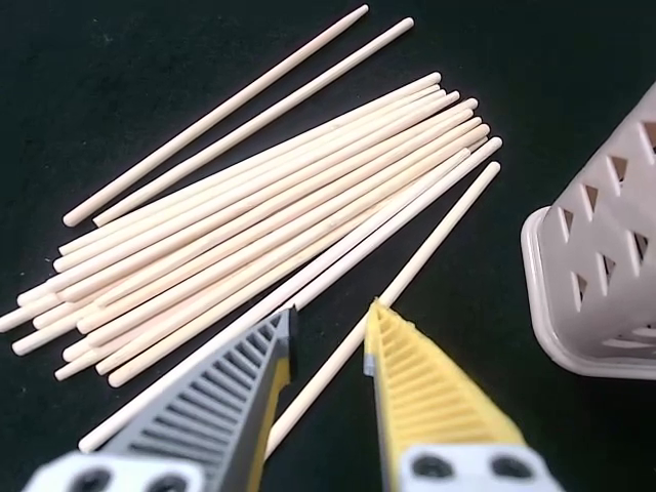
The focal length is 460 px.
[INFO] depth gap the chopsticks at (257, 219) vs the spot at pixel (214, 459) (m): 0.11
[INFO] the single chopstick at (431, 247) z distance from camera (m): 0.19
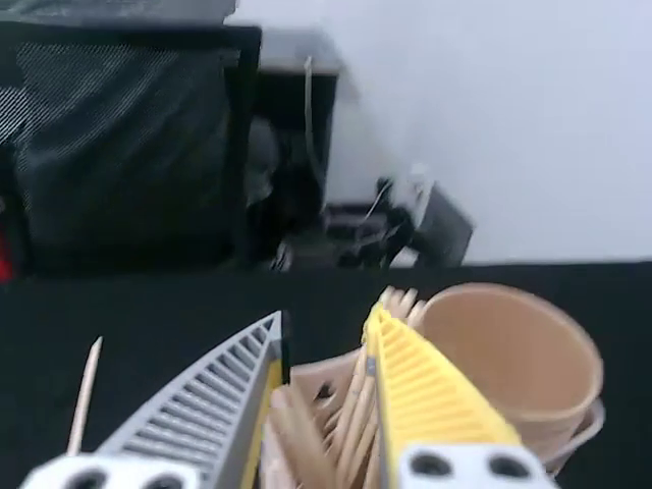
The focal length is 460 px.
[INFO] the cups at (508, 346) z distance from camera (m): 0.24
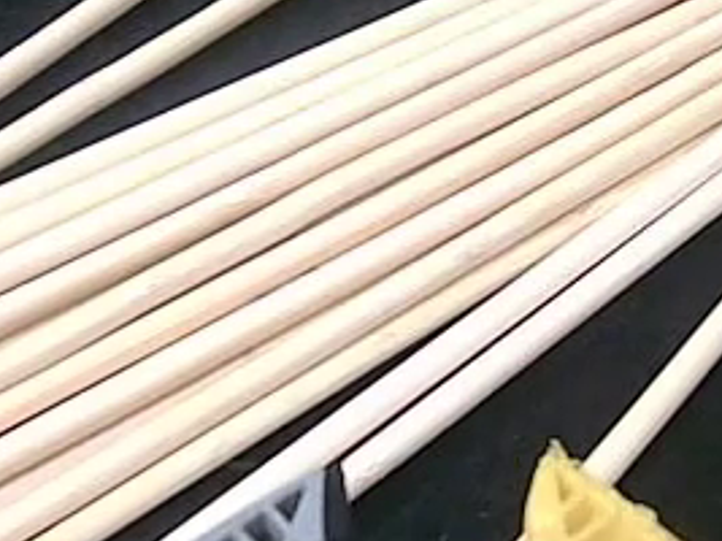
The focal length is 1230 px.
[INFO] the spot at pixel (331, 398) z distance from camera (m): 0.19
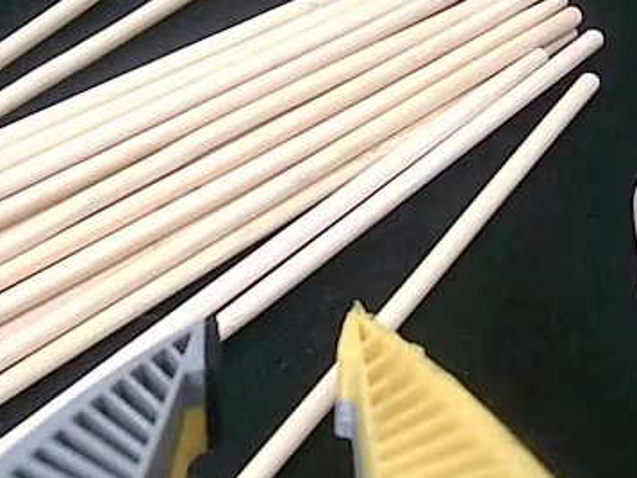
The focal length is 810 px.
[INFO] the pale wooden chopsticks at (186, 166) z distance from camera (m): 0.19
